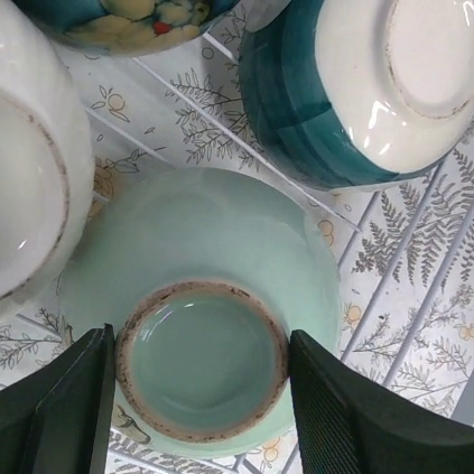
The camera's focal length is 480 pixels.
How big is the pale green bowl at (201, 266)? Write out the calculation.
Real size ≈ 10.3 cm
Edges: (147, 179), (270, 438)
Apparent size = √((270 - 147)² + (438 - 179)²) = 287 px
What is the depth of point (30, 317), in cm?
22.7
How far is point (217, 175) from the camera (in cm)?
18.4
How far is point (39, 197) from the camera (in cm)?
12.2
